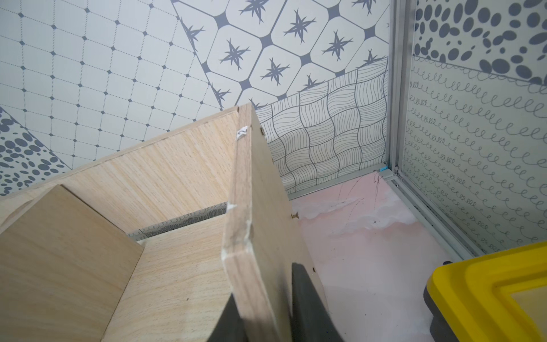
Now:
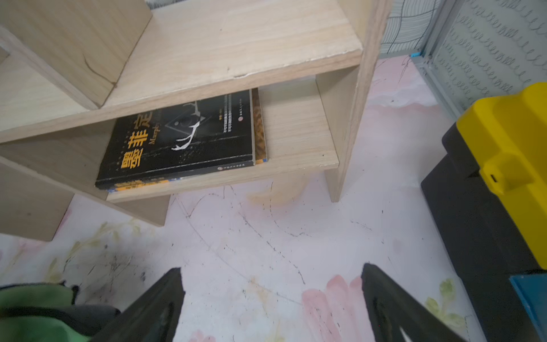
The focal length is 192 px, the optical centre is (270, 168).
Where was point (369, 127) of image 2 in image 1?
[360, 256]
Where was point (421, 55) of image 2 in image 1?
[389, 167]
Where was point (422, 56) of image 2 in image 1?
[390, 168]
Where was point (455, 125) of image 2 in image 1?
[427, 289]
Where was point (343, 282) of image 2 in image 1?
out of view
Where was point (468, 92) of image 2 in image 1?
[442, 200]
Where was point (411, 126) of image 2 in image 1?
[400, 249]
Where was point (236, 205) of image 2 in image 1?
out of view
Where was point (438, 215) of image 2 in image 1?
out of view
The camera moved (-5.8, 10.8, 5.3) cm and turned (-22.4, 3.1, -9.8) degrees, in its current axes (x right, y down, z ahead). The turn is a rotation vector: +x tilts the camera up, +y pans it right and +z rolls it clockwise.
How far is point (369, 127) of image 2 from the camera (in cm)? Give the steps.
In image 1: (360, 256)
Lens distortion: small, but non-square pixels can throw off triangulation
Depth ≈ 38.9 cm
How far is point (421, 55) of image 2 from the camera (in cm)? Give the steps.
In image 1: (389, 167)
Lens distortion: small, but non-square pixels can throw off triangulation
Depth ≈ 49.3 cm
